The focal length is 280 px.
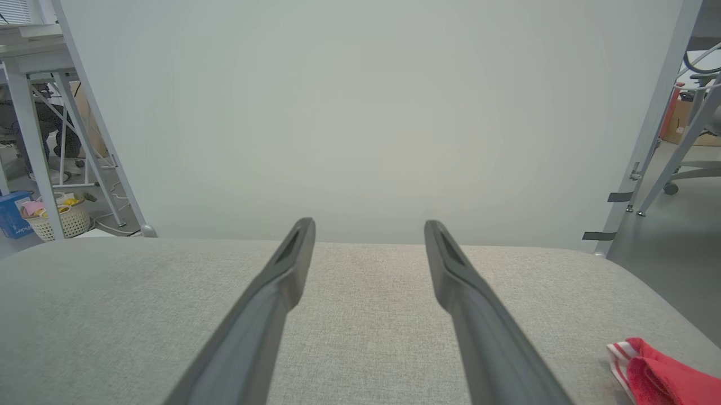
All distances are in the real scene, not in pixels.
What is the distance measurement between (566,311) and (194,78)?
675 mm

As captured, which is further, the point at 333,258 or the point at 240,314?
the point at 333,258

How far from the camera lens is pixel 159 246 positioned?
435 millimetres

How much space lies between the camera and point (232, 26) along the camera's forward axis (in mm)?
465

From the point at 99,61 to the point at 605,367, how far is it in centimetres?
90.4

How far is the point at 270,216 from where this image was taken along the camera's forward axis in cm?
60.8

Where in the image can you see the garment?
(659,374)

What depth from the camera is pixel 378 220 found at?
1.888ft

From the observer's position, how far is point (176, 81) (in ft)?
1.704

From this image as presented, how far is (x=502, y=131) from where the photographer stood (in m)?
0.481

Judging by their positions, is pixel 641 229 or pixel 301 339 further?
pixel 641 229

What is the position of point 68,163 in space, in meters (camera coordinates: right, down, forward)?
(-1.895, -0.242, 1.719)

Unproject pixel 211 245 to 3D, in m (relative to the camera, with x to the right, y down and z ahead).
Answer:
(-0.233, 0.070, 0.434)

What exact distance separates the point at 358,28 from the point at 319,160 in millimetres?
235

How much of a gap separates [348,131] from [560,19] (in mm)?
370

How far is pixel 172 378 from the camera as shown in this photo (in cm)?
23.5

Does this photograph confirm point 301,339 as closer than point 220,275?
Yes

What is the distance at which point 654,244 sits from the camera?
109.0 cm
